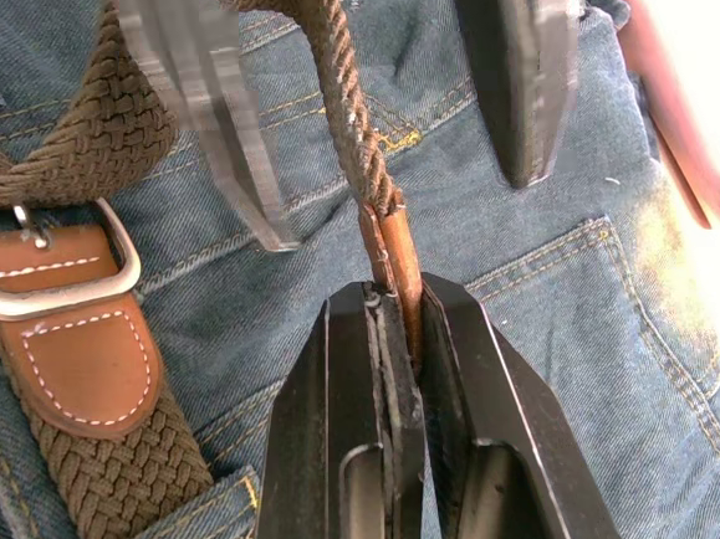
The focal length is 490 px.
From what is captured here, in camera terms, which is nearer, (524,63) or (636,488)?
(524,63)

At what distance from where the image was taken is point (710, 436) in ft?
0.71

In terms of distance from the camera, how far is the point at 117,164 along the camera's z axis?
0.403 ft

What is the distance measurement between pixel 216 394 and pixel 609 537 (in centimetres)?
11.3

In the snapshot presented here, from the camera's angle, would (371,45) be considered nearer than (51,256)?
No

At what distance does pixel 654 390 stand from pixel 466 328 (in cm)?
18.3

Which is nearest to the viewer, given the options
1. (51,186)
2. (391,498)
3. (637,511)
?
(391,498)

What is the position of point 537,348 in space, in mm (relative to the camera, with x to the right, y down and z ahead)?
(72, 32, 198)

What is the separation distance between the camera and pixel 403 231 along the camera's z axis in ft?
0.28

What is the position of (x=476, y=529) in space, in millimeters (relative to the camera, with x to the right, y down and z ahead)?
(15, 34, 64)

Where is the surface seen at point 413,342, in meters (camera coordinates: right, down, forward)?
(0.009, 0.012, 0.080)

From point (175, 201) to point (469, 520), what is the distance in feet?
0.42

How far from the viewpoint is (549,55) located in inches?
2.66

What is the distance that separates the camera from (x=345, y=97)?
85 mm

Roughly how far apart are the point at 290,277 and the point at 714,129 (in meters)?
0.34

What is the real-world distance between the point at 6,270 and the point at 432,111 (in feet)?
0.53

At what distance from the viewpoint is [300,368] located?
0.226 ft

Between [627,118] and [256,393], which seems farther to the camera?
[627,118]

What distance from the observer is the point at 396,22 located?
0.706 feet

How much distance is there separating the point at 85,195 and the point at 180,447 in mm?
70

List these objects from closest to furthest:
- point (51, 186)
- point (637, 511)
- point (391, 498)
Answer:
1. point (391, 498)
2. point (51, 186)
3. point (637, 511)

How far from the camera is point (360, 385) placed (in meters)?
0.06

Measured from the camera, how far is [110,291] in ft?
0.40
